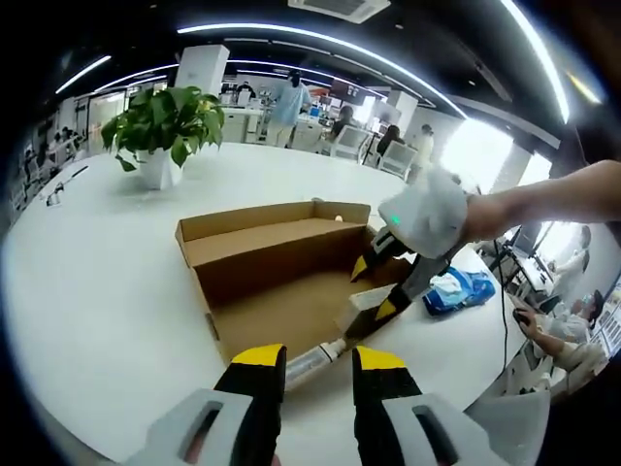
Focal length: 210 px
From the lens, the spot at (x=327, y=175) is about 77.6 centimeters away.
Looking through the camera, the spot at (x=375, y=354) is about 9.0 centimeters away.
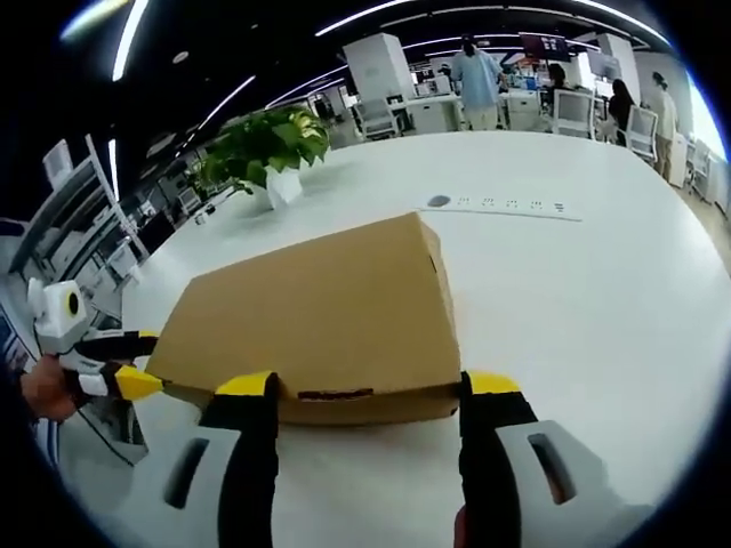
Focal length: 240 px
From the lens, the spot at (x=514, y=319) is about 19.4 centimeters away.
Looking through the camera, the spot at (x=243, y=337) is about 15.0 centimeters away.
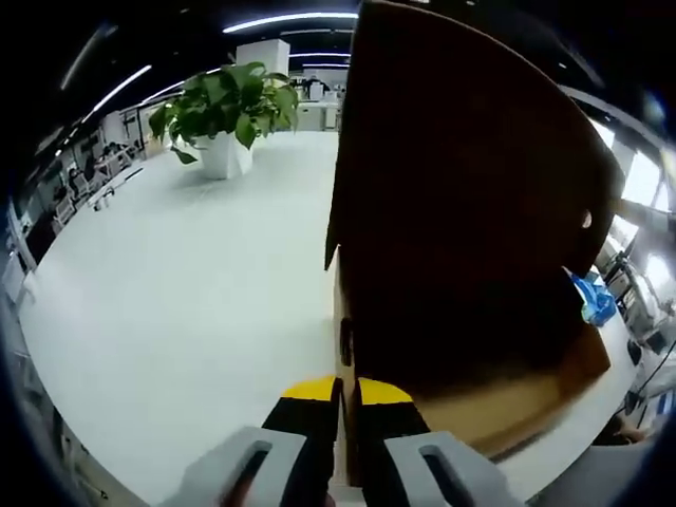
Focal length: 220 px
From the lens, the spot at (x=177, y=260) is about 25.8 centimeters away.
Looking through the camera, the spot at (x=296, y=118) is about 43.5 centimeters away.
